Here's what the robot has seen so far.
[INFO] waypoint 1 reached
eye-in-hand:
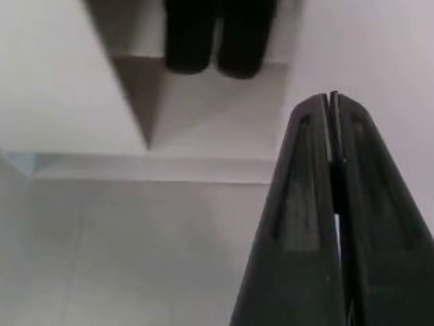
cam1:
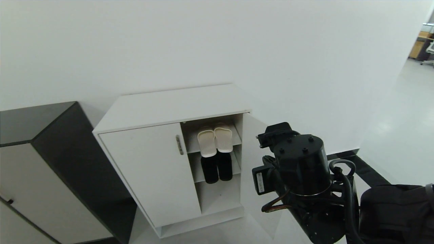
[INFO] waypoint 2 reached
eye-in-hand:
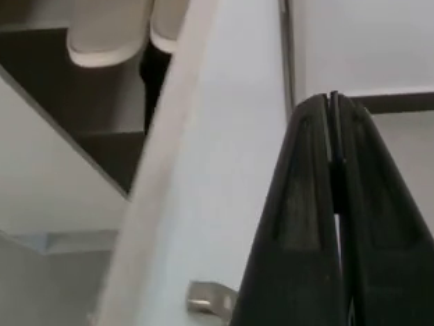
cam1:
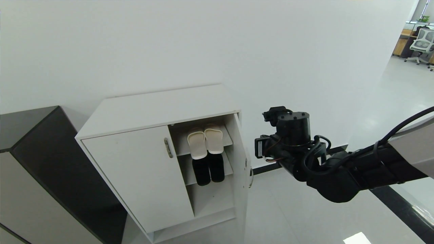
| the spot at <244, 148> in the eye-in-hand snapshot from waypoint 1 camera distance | 93.4 cm |
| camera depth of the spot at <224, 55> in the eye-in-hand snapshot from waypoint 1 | 70.4 cm |
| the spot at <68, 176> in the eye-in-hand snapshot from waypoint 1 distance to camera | 108.1 cm |
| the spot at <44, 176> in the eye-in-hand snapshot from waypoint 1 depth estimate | 108.4 cm |
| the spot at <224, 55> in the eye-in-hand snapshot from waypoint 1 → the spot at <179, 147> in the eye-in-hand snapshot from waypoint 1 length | 28.8 cm |
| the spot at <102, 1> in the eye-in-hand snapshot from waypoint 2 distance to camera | 47.3 cm |
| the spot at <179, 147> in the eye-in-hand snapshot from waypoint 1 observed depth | 94.5 cm |
